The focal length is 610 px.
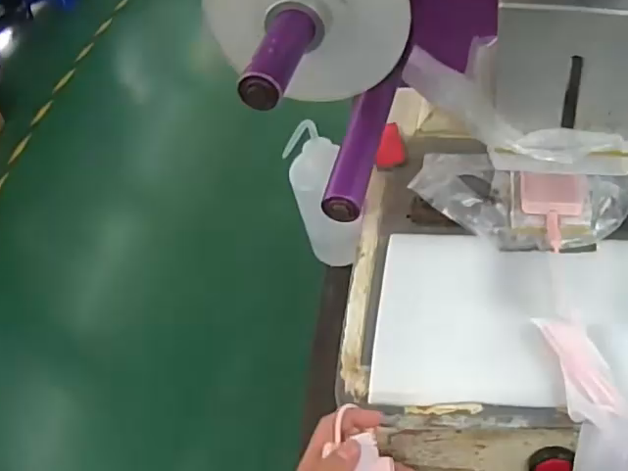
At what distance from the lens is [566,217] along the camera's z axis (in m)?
0.550

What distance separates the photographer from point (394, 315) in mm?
557

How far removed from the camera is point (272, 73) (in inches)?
13.66

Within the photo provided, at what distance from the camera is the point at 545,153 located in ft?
1.509

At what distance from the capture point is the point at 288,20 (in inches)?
14.80

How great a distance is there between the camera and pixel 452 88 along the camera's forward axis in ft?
1.582

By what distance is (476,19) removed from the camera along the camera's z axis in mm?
506

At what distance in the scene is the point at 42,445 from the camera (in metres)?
1.950

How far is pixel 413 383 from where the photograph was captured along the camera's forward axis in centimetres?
51.5
